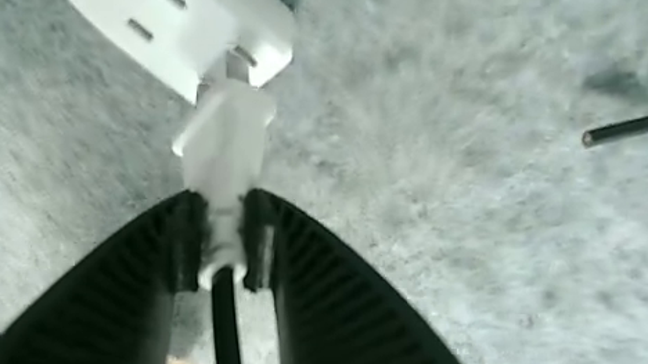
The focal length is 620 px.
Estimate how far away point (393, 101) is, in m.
0.170
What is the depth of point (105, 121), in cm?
18.2
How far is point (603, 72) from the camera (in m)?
0.159
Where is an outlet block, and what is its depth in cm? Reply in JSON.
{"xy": [175, 11], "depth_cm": 14.0}
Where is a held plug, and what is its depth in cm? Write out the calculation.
Position in the image: (223, 136)
Edge pixels: (198, 278), (235, 79)
Apparent size = sqrt((235 - 198)**2 + (278 - 79)**2) = 202 px
Actual size ~ 4.0 cm
Distance from the camera = focal length * actual size / apparent size = 620 * 4.0 / 202 = 12.3 cm
